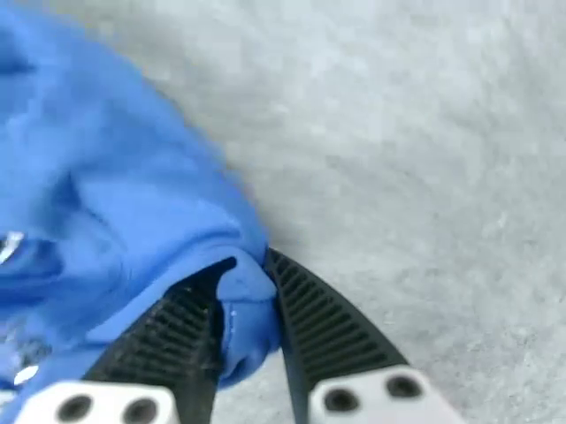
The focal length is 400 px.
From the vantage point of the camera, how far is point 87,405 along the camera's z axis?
0.241ft

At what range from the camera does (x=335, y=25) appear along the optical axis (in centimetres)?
14.2

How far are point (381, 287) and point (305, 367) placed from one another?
0.332ft

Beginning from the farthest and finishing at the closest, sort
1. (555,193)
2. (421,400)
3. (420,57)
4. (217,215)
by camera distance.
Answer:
(555,193), (420,57), (217,215), (421,400)

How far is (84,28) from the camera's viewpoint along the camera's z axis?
13.7 cm

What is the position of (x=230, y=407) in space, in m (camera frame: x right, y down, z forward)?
(-0.023, 0.096, 0.193)

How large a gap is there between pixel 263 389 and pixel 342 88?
0.463 ft

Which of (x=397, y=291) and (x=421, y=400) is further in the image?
(x=397, y=291)

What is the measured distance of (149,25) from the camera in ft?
0.45

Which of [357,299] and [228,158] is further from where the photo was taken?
[357,299]

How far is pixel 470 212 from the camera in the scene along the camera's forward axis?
0.17 metres

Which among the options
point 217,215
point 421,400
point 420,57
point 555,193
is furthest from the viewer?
point 555,193

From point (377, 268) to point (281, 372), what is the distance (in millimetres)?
67

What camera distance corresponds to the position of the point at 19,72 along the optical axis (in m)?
0.12

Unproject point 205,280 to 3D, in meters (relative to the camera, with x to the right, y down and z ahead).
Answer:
(-0.020, 0.021, 0.114)

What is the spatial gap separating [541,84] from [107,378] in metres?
0.18

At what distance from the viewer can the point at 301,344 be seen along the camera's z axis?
0.09m

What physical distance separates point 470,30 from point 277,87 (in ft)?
0.24

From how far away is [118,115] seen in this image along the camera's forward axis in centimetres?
12.9

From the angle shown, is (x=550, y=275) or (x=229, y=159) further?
(x=550, y=275)

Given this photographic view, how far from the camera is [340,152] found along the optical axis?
0.16m

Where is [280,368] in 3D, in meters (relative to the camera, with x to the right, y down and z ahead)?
(0.001, 0.076, 0.188)
